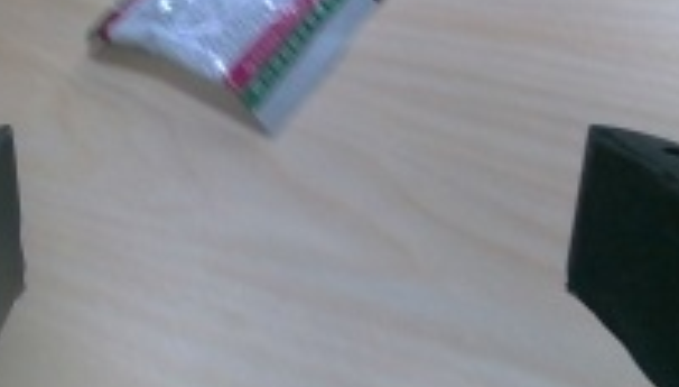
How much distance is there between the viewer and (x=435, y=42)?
0.225 metres

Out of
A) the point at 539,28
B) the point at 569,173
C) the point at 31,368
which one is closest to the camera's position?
the point at 31,368

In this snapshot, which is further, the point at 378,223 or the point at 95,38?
the point at 95,38

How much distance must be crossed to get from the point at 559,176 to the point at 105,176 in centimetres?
12.3

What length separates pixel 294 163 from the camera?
0.672 feet

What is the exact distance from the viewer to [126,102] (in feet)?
0.711

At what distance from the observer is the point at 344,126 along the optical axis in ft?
0.690

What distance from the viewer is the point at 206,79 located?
221 mm

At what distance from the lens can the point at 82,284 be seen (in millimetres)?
188

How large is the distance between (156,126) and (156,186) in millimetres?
21

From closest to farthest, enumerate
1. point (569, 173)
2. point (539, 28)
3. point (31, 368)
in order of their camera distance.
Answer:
point (31, 368)
point (569, 173)
point (539, 28)

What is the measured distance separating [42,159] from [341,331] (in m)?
0.101

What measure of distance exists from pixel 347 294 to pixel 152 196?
6.0cm

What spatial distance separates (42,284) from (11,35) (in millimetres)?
96

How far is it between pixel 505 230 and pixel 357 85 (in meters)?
0.059

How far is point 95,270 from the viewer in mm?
190

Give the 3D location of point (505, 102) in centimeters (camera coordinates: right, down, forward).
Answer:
(4.6, -2.6, 21.3)

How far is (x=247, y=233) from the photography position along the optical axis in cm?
19.4

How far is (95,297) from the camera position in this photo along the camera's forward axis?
0.186 metres

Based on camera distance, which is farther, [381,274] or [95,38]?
[95,38]

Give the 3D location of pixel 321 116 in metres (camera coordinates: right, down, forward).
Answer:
(-0.006, -0.022, 0.212)

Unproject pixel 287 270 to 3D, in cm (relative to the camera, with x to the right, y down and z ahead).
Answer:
(-1.4, 2.0, 18.9)

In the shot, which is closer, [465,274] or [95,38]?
[465,274]
